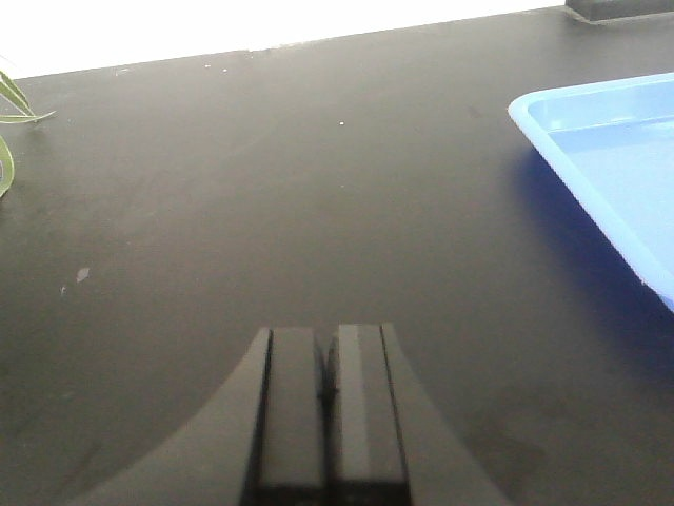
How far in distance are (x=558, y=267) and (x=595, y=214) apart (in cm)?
3.6

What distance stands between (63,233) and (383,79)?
0.37m

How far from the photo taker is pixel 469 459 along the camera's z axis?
73 mm

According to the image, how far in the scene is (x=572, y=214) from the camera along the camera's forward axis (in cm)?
34.4

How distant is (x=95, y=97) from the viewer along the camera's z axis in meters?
0.66

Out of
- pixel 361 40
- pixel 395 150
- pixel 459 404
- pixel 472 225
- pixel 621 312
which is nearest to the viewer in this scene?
pixel 459 404

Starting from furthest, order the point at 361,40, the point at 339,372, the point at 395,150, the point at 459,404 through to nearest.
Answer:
the point at 361,40 → the point at 395,150 → the point at 459,404 → the point at 339,372

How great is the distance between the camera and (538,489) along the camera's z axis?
20.8 cm

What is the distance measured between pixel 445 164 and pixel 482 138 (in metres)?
0.05

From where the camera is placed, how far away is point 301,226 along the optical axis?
1.233 ft

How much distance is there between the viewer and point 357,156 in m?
0.45

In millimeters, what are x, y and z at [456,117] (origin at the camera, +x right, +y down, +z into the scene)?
(119, -104, 483)

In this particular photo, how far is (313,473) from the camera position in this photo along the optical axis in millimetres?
74

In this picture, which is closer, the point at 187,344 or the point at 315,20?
the point at 187,344

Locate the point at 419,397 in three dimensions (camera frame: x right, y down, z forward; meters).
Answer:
(0.015, 0.028, 0.087)

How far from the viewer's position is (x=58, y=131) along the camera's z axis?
0.58 m

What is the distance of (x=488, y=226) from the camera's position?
0.35m

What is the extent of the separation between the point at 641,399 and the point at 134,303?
0.28 m

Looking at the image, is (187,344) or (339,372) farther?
(187,344)

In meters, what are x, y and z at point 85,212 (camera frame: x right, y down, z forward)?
(-0.200, -0.015, 0.430)

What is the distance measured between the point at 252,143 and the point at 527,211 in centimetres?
26.0

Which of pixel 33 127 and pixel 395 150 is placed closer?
pixel 395 150

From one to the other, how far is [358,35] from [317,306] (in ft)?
1.75
